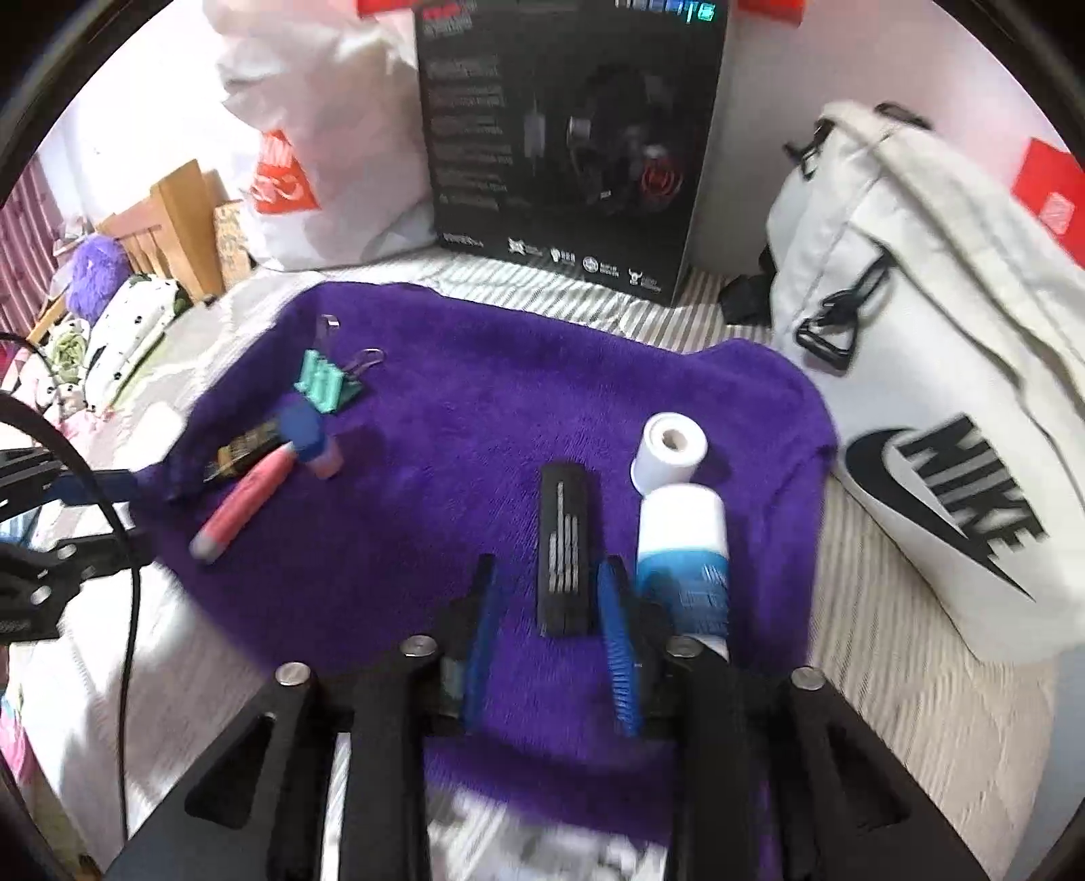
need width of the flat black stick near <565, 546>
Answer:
1.0 inches
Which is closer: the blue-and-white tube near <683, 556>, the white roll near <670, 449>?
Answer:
the blue-and-white tube
